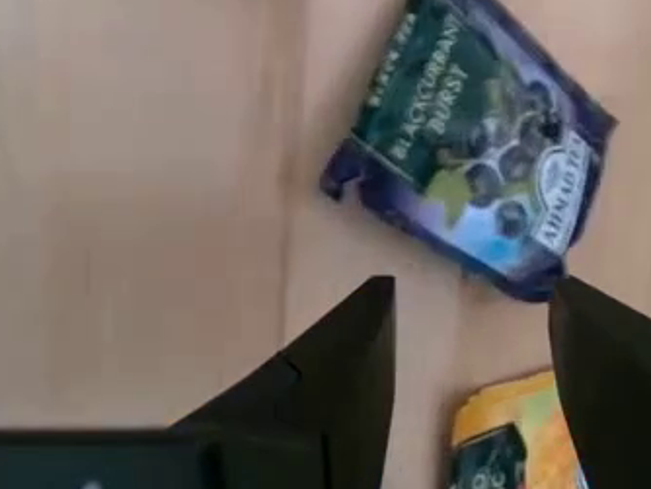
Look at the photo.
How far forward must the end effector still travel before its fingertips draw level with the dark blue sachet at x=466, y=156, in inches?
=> I'd say 1.6 in.
